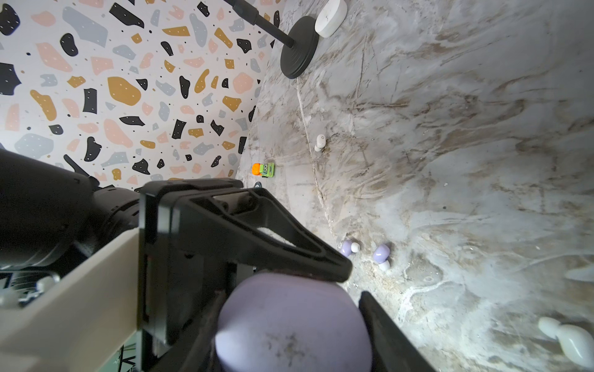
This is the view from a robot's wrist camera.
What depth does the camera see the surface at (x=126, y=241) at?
about 0.098 m
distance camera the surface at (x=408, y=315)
about 0.223 m
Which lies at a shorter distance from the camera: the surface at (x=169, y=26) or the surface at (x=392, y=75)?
the surface at (x=392, y=75)
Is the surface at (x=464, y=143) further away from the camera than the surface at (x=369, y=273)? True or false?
false
